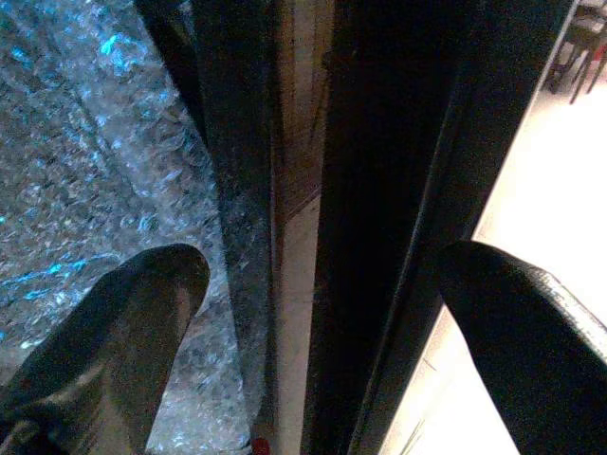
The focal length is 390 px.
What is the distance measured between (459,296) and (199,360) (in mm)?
135

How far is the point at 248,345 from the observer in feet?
0.51

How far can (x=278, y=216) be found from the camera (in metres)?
0.11

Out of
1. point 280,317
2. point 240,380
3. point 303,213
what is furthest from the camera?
point 240,380

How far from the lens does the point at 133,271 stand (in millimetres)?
75

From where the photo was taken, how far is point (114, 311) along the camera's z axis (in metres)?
0.06

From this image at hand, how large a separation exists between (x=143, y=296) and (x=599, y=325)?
0.253 feet

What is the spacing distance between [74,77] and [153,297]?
7.3 centimetres

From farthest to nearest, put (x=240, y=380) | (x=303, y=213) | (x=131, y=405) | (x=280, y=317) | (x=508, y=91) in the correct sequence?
(x=240, y=380), (x=280, y=317), (x=303, y=213), (x=508, y=91), (x=131, y=405)

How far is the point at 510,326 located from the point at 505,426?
2.0 cm

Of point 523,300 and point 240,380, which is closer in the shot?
point 523,300

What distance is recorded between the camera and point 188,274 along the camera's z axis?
9.0 cm

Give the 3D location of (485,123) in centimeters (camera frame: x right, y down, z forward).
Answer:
(4.5, -2.5, 9.4)

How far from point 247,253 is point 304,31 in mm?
66

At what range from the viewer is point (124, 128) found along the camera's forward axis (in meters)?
0.11

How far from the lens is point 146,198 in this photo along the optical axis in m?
0.12

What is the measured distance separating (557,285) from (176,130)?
0.11 m

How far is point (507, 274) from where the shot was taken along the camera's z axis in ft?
0.25

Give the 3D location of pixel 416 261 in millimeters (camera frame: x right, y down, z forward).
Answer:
(36, 12, 122)

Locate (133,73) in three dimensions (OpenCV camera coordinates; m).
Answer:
(-0.049, -0.043, 0.109)

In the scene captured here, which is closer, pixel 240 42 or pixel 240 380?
pixel 240 42

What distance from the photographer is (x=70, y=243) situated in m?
0.13

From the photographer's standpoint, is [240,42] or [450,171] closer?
[240,42]
